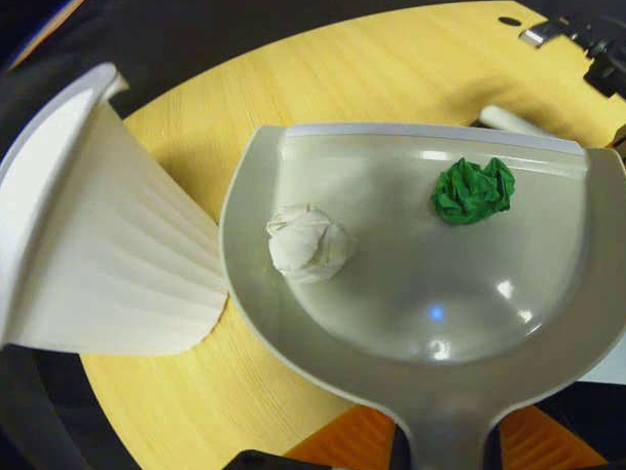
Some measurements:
Q: What depth would a depth sensor at the camera report for the dustpan at (x=443, y=292) in inches? A rough figure will do. Number only.
A: 6
Q: What's the distance from my viewpoint to the spot at pixel (x=228, y=454) in inches? A rough figure will do. Number only.
A: 10
Q: Camera distance of the desk at (x=361, y=77) in inches? A rough figure will do. Number only.
A: 16
